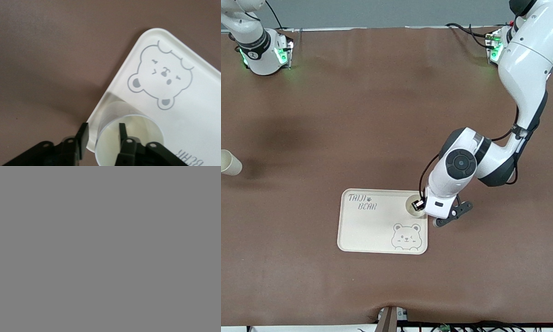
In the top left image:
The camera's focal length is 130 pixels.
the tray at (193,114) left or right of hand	Right
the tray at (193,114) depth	24cm
